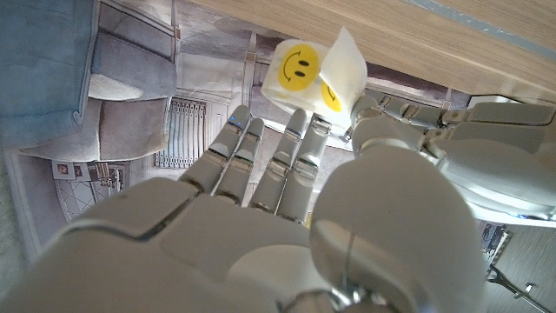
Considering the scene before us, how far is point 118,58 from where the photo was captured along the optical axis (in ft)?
1.524

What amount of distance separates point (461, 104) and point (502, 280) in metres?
1.611

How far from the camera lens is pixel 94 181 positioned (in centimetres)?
55.6

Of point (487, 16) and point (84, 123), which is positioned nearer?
point (487, 16)

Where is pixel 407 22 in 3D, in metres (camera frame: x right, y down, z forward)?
(0.211, -0.219, 0.324)

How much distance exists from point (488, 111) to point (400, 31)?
268mm

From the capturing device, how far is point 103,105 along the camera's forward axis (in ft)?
1.611

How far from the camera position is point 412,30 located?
34.5 centimetres

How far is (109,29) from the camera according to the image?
0.449 meters

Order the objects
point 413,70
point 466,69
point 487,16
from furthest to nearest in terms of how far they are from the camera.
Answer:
point 413,70, point 466,69, point 487,16

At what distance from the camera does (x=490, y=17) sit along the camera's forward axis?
0.268 metres

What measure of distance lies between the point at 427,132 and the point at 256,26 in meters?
0.461

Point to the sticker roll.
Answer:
[300, 68]

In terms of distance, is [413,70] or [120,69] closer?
[120,69]

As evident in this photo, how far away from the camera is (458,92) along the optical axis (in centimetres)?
60.3

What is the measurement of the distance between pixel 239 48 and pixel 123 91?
311mm

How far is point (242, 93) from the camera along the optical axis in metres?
0.510

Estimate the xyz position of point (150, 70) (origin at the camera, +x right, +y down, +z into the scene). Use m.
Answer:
(-0.333, -0.217, 0.491)
